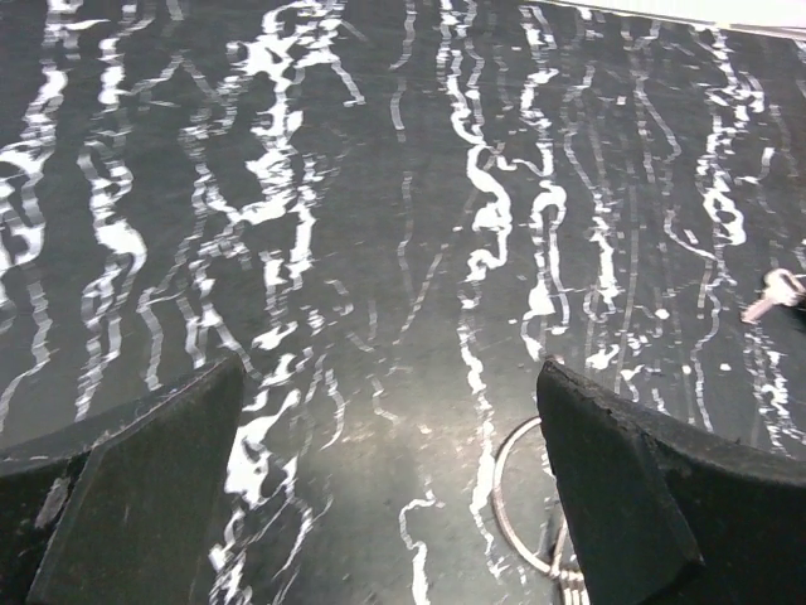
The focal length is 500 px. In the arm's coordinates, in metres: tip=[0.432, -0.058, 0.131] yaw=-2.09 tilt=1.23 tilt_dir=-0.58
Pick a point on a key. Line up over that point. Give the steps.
Key: at (785, 290)
Going straight down, the gripper lands at: (353, 420)
Gap right in the picture: about 0.281 m
Gap up in the picture: about 0.090 m
Picture right, in the arm's axes = (cos(yaw), sin(yaw)) = (cos(-2.09), sin(-2.09)) = (-0.496, -0.868)
Picture up, in the arm's axes = (-sin(yaw), cos(yaw)) = (0.868, -0.496)
Move = gap right * picture right + gap up * picture up = 0.281 * (-0.496, -0.868) + 0.090 * (0.868, -0.496) = (-0.061, -0.289) m
Goal = tip + move = (0.432, -0.058) + (-0.061, -0.289) = (0.371, -0.347) m
Length of the move = sqrt((-0.061)^2 + (-0.289)^2) = 0.295 m
Already lined up (within 0.02 m)? 0.295 >= 0.02, so no
